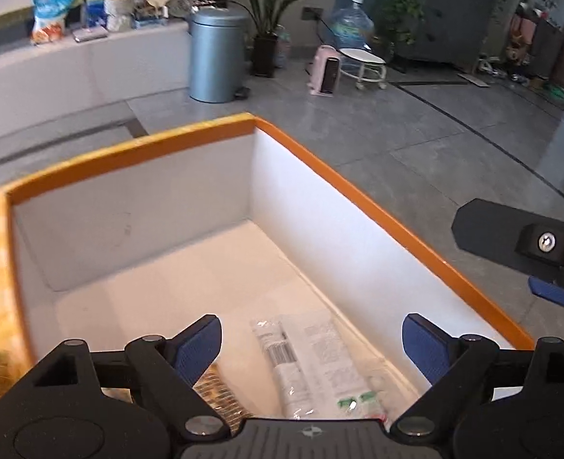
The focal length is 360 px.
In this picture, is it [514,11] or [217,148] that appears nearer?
[217,148]

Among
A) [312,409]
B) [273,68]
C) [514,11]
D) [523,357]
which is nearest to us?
[523,357]

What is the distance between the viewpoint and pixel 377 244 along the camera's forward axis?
9.06 inches

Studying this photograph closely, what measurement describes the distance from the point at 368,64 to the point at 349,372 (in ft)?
6.16

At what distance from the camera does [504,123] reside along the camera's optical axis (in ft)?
6.49

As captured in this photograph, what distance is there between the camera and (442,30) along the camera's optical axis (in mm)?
2166

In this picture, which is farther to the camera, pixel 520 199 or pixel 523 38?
pixel 523 38

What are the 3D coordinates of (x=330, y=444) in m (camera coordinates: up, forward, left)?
(-0.038, 0.055, -0.008)

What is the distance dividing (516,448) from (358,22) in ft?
7.37

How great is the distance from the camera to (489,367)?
77mm

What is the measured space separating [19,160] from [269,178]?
3.894 ft

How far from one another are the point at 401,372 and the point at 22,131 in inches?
61.04

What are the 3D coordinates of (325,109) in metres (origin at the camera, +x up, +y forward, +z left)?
(0.534, 1.544, -0.188)

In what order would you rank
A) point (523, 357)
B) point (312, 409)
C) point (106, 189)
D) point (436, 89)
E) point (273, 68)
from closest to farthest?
point (523, 357) → point (312, 409) → point (106, 189) → point (273, 68) → point (436, 89)

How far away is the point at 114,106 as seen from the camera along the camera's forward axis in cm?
134.2

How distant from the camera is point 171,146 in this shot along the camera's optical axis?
0.25 m

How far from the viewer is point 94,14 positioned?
3.996 feet

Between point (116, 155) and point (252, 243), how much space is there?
0.15 meters

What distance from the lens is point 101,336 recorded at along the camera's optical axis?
23.5 centimetres

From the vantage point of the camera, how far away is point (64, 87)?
3.879 feet

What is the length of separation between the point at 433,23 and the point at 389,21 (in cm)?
32.6

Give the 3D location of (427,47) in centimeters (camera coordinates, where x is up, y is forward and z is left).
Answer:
(131.8, 221.5, -102.0)

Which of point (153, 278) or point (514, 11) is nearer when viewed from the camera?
point (153, 278)
